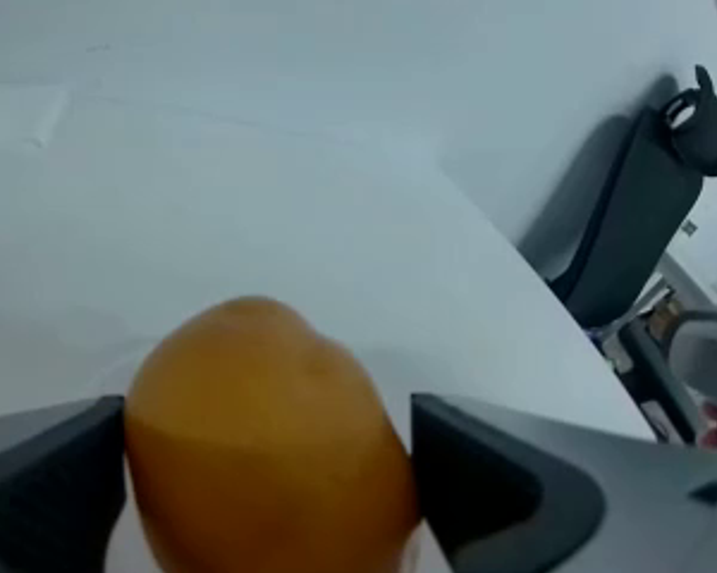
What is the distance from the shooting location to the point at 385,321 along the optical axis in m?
0.254

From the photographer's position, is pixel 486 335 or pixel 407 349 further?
pixel 486 335

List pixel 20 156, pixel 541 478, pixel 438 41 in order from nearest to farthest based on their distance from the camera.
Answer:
pixel 541 478 < pixel 20 156 < pixel 438 41

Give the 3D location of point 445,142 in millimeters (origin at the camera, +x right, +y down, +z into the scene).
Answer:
(130, -201, 490)

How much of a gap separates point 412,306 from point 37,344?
0.787ft

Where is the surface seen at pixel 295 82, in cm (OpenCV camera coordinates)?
(-6.0, -21.4, 33.4)

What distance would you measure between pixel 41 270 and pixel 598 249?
906 mm

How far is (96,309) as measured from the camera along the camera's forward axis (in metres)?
0.152

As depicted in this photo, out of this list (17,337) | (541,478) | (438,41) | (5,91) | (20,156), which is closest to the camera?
(541,478)

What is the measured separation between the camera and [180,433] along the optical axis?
0.061 m

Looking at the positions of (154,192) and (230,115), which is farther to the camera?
(230,115)

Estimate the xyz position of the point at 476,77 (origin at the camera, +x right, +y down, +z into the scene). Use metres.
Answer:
(0.165, -0.264, 0.423)

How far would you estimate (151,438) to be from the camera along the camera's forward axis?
2.44 inches

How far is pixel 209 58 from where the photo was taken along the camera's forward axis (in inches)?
10.90

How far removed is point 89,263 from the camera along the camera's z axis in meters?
0.164

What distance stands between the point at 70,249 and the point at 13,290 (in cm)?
4.1

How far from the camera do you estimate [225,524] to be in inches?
2.27

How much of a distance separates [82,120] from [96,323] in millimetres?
204

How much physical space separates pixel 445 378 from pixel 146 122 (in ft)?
1.054

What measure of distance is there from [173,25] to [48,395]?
31.1cm

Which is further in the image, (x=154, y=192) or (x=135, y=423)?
(x=154, y=192)

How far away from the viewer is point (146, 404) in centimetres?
6.5

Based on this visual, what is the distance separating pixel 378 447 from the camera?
73mm
